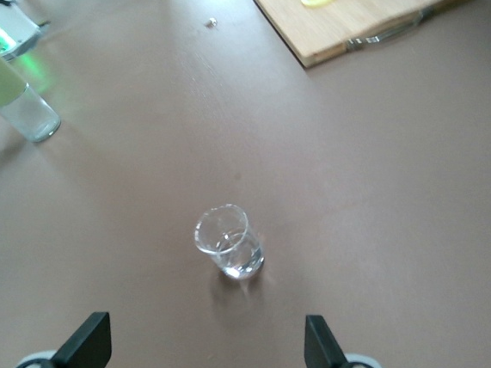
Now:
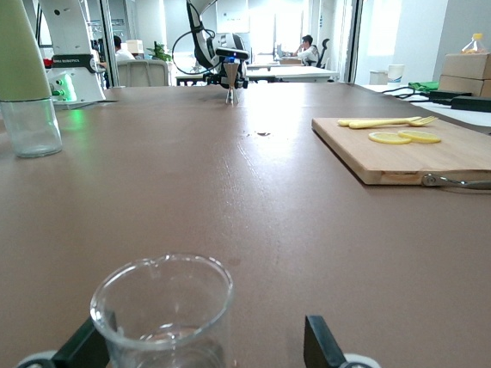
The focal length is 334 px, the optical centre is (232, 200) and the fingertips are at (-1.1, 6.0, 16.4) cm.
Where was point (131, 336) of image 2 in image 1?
[213, 246]
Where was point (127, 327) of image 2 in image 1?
[210, 243]
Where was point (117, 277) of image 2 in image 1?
[198, 227]
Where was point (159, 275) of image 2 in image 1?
[212, 218]
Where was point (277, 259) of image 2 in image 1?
[263, 165]
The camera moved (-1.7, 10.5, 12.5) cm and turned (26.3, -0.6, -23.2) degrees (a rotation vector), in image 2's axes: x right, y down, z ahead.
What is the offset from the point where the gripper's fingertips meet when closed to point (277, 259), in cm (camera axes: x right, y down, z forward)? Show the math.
Same point in image 1: (263, 165)
Lens distortion: small
Corrected for the turn = (263, 165) rotated by (-26.3, 0.6, 23.2) degrees = (248, 337)
Shift in y = 337 - 259 = 78 px
Pixels from centre = 337 - 200 = 137 px
Depth = (focal length * move down - pixels from centre * move ahead) / shift = (334 * 10.5 - 137 * 12.5) / 78 = (3507 - 1712.5) / 78 = 1794.5 / 78 = 23.0 cm
Right of the camera = (x - centre x) * depth / focal length = (277 - 232) * 23.0 / 334 = 3.1 cm
Down from the camera = (y - centre y) * depth / focal length = (259 - 200) * 23.0 / 334 = 4.1 cm
From the fingertips = (right, down, depth) - fingertips = (3.1, 4.1, 23.0) - (-1.1, 6.0, 16.4) = (4.2, -1.9, 6.6) cm
Between the fingers? no
